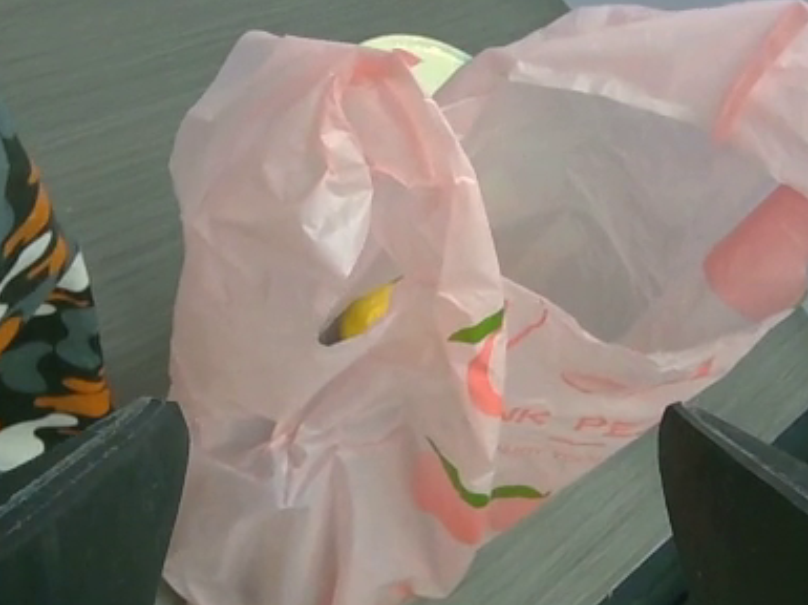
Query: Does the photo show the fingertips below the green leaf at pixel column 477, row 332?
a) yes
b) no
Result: a
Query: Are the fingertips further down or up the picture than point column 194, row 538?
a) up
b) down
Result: a
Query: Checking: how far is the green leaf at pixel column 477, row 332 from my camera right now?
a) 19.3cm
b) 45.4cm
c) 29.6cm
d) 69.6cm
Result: c
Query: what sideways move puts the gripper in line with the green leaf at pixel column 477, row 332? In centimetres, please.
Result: 1.7cm to the right.
